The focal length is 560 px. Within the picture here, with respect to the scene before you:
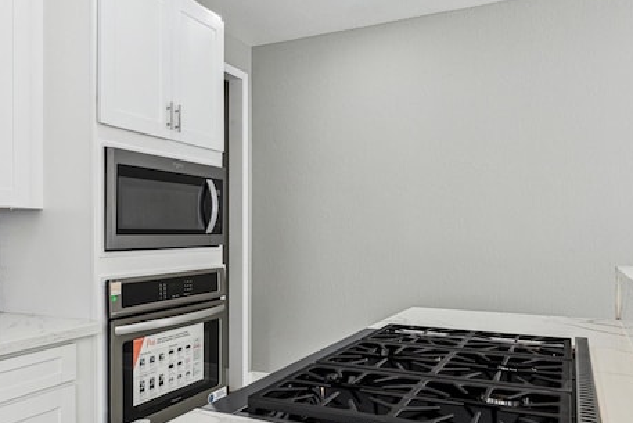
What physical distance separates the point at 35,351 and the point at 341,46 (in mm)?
2658

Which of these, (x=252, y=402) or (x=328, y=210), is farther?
(x=328, y=210)

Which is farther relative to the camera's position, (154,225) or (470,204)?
(470,204)

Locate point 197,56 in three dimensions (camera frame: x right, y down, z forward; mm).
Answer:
(-554, -720, 2661)

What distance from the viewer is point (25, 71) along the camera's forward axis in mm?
2171

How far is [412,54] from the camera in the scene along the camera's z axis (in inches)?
137

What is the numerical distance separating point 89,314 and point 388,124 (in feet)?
7.13

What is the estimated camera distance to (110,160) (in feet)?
7.00

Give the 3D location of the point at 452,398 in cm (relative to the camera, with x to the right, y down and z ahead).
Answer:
(22, 31, 91)

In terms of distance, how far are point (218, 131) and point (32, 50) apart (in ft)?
2.88

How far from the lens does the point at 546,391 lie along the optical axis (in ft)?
3.06

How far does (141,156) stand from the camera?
2.27 meters

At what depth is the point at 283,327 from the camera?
383cm

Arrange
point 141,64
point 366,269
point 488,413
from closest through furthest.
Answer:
1. point 488,413
2. point 141,64
3. point 366,269

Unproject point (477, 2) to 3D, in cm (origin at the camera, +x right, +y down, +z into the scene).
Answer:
(91, -119, 325)

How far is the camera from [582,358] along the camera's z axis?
122 cm

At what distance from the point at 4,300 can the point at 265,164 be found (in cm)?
201

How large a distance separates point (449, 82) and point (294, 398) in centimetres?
281

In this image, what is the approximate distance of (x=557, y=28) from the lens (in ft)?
10.2

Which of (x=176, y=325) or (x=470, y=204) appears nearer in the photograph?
(x=176, y=325)

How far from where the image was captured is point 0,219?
7.60ft

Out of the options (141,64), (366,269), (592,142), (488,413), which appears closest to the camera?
(488,413)

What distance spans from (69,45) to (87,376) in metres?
1.23
